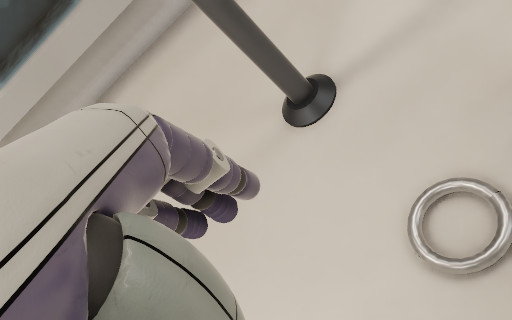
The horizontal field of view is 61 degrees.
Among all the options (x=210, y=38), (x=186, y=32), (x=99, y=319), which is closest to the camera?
(x=99, y=319)

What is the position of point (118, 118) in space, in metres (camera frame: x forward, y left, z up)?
(0.111, 0.035, 0.010)

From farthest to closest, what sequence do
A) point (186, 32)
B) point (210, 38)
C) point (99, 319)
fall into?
point (186, 32)
point (210, 38)
point (99, 319)

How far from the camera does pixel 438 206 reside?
0.302m

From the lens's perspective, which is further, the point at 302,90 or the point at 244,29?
the point at 302,90

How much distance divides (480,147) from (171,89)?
1.375ft

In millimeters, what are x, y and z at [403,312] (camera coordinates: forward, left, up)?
(284, -95, -99)

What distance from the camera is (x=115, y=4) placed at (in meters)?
0.615

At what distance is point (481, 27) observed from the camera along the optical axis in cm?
34.8

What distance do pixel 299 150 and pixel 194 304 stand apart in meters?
0.330

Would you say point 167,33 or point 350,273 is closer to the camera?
point 350,273

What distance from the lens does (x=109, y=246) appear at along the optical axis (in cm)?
7.9

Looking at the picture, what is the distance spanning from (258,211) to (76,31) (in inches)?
16.04

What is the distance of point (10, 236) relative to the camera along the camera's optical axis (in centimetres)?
6.3

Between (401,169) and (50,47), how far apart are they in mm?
524

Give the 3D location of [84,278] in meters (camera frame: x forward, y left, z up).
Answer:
(0.072, 0.028, -0.019)

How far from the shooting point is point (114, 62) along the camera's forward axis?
2.364ft

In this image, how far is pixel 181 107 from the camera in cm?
57.0

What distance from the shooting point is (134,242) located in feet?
0.265

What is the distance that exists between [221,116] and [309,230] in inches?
7.94

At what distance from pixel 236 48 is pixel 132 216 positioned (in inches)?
19.39

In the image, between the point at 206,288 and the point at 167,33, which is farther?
the point at 167,33

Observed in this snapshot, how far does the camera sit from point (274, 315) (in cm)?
34.1
